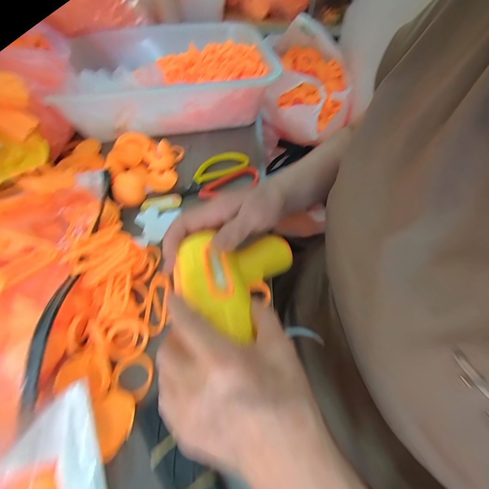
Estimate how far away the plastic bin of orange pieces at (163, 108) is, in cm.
42.2
